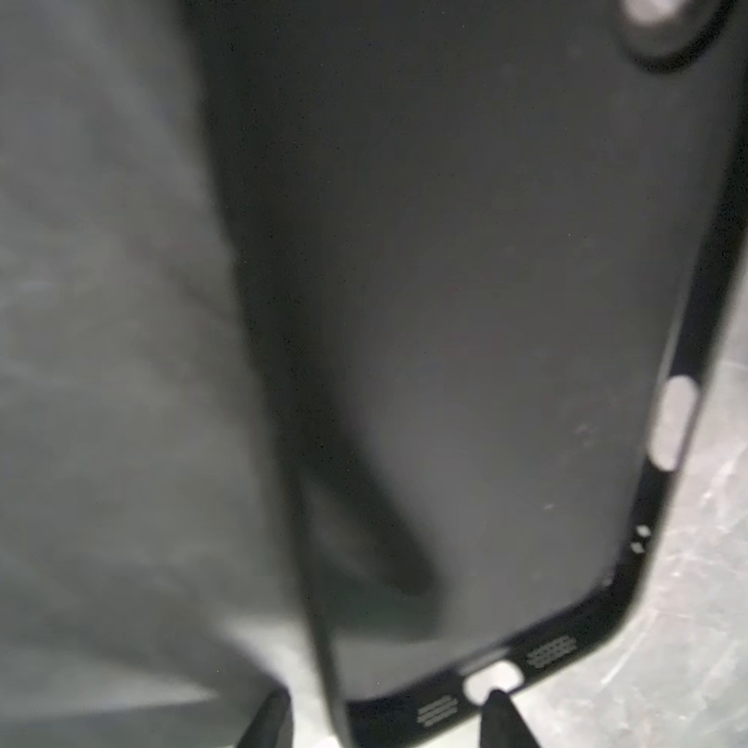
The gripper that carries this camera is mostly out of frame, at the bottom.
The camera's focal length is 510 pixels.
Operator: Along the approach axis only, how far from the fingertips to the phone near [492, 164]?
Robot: 1.2 centimetres
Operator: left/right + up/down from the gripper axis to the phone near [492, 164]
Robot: right 1.4 centimetres and up 8.7 centimetres
